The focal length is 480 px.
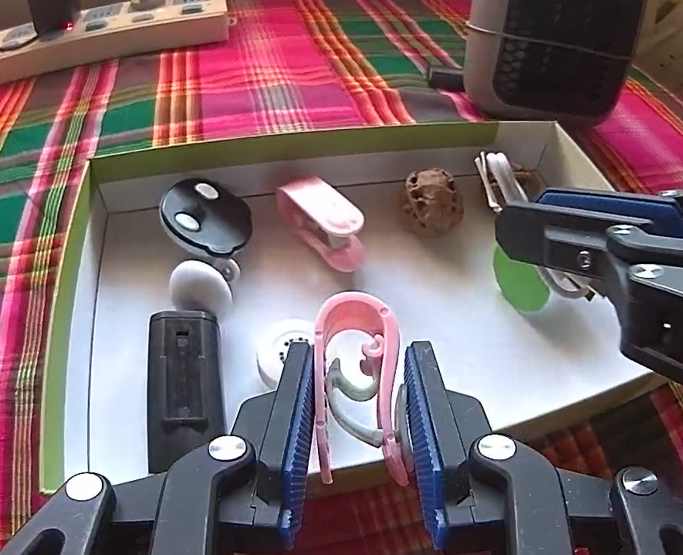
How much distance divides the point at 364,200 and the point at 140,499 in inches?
6.97

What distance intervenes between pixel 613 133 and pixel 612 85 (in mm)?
53

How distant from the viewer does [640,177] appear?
265mm

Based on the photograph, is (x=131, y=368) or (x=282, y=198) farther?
(x=282, y=198)

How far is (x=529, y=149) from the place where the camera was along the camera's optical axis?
237 mm

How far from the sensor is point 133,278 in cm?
18.8

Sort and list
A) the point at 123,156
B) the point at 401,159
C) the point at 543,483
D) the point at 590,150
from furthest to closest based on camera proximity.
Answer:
the point at 590,150
the point at 401,159
the point at 123,156
the point at 543,483

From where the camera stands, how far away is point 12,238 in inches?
7.76

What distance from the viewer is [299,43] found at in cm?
34.2

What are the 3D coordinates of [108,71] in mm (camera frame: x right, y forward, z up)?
(-179, 306, 152)

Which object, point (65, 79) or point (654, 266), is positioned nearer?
point (654, 266)

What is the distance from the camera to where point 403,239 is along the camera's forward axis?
211 mm

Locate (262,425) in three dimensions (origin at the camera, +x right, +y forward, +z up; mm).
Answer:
(-15, 88, -29)

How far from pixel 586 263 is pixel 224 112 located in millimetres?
227

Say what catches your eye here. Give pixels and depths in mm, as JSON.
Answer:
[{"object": "pink clip", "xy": [354, 319], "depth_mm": 122}]

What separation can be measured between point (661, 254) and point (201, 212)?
0.164 metres

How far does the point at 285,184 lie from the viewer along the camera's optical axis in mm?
201

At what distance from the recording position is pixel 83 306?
163mm
